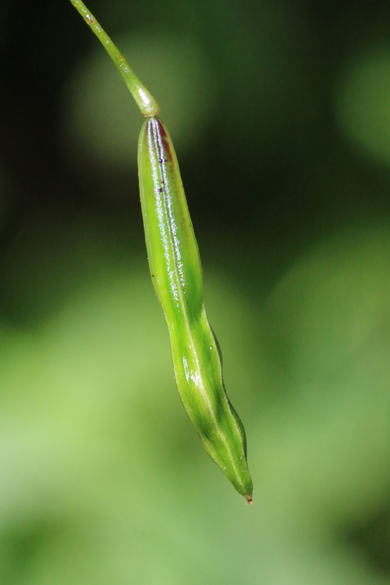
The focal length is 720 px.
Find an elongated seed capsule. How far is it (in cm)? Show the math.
Location: (188, 303)
Edge pixels: (147, 119), (249, 499)
Span in the image = √((249 − 147)² + (499 − 119)²) = 393 px
True span ≈ 2.1 cm
Depth = focal length × true span / span in the image = 720 × 2.1 / 393 = 3.8 cm
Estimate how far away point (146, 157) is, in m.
0.037
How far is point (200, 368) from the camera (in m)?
0.038
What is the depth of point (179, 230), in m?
0.037
